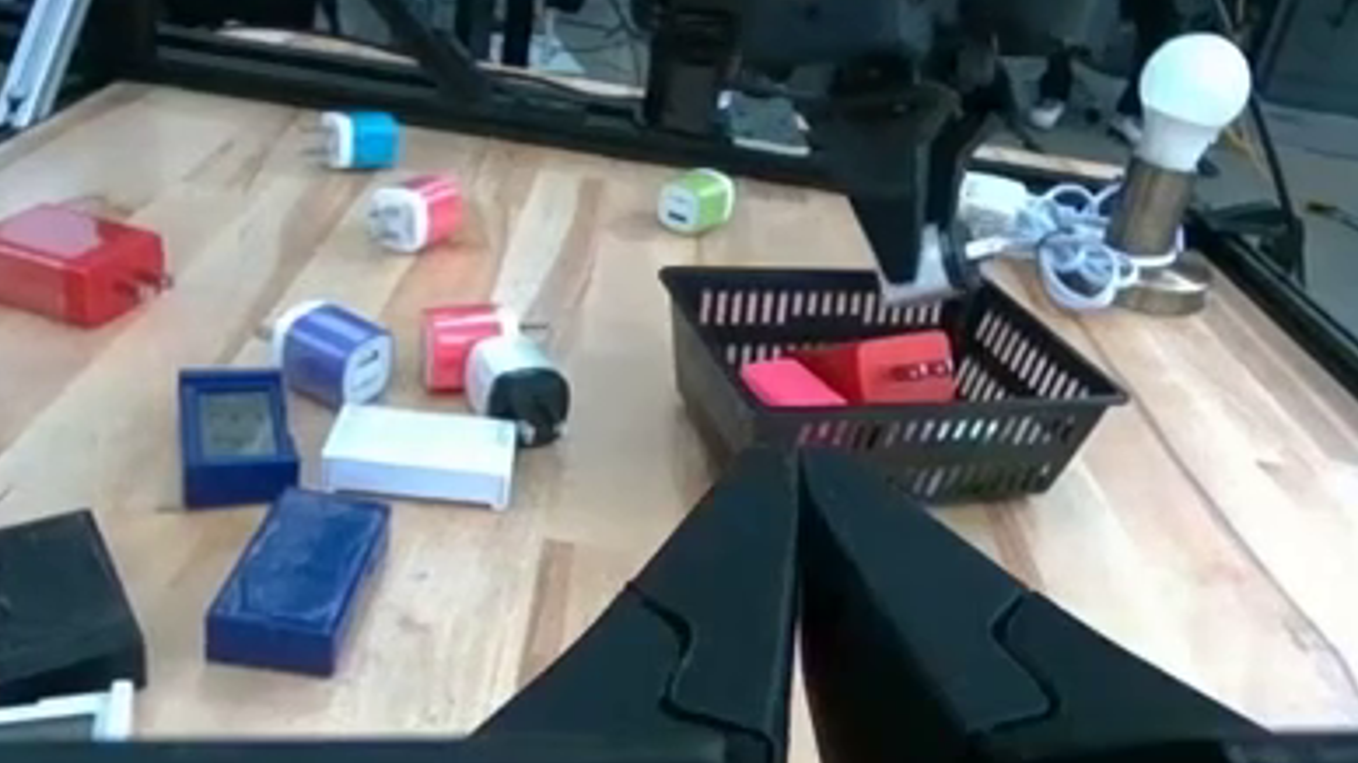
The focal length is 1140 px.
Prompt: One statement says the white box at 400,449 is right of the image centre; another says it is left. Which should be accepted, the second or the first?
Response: the second

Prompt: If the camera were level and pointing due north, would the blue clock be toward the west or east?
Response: west

